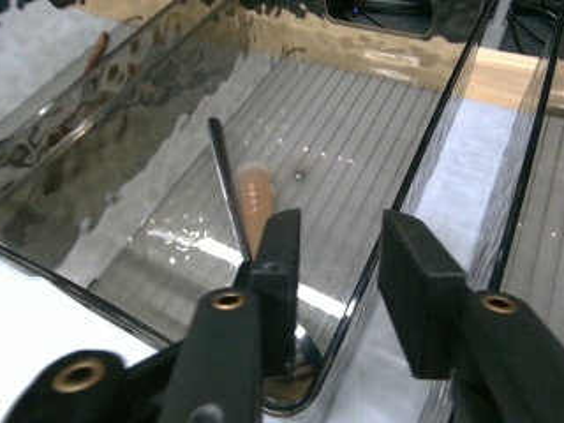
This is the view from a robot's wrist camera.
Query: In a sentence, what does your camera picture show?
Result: It shows my black gripper over a clear plastic bin that holds a tan tube-like item and a long utensil with a dark handle.
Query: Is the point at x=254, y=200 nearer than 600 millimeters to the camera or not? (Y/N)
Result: Y
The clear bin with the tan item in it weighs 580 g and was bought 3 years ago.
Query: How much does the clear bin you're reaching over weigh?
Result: 580 g
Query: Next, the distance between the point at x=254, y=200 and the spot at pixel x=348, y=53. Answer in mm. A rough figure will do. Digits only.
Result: 156
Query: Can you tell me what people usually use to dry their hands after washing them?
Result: A towel
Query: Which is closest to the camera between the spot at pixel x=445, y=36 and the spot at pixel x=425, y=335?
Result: spot at pixel x=425, y=335
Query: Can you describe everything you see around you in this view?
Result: A clear, smoky plastic bin with a ribbed bottom holds a tan tube-like item with pale lettering and a long, dark-handled utensil with a shiny end. The black fingers of my gripper are in the foreground, and part of another clear bin is visible to the right. The bins rest on a white surface, with a light wooden edge and some dark cables behind them.
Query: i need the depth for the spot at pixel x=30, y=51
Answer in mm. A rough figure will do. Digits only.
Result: 330
